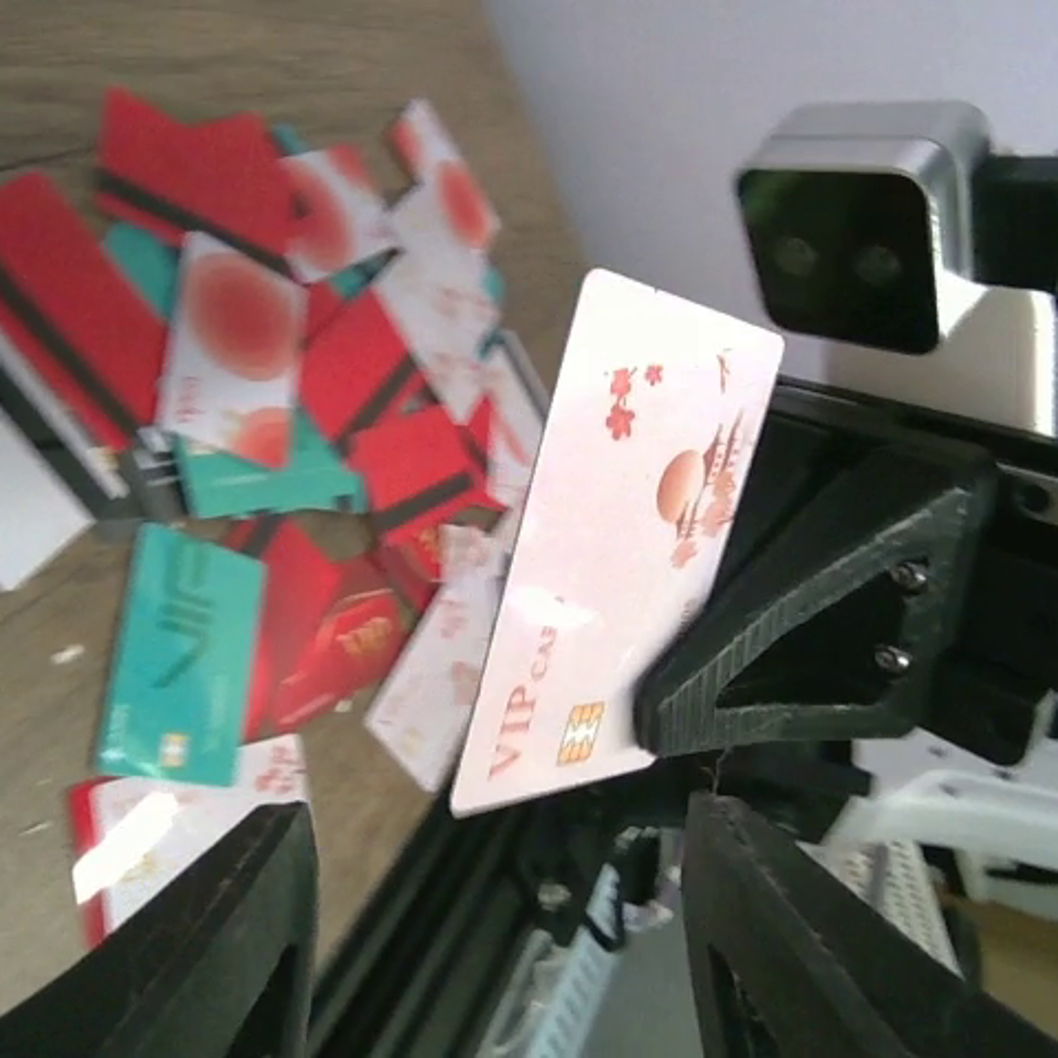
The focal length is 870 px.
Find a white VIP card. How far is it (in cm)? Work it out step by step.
Pixel: (666, 380)
Endpoints: (547, 792), (687, 302)
Apparent size = √((687 − 547)² + (792 − 302)²) = 510 px
Physical size ≈ 8.6 cm
Distance = focal length × physical size ÷ apparent size = 870 × 8.6 ÷ 510 = 14.7 cm
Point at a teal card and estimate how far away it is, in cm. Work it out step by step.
Pixel: (175, 695)
Endpoints: (163, 779), (200, 541)
Apparent size = √((200 − 163)² + (779 − 541)²) = 241 px
Physical size ≈ 8.4 cm
Distance = focal length × physical size ÷ apparent size = 870 × 8.4 ÷ 241 = 30.3 cm
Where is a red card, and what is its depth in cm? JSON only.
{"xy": [18, 247], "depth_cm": 28.0}
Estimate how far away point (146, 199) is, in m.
0.324
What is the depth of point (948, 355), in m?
0.194
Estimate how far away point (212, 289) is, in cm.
33.9
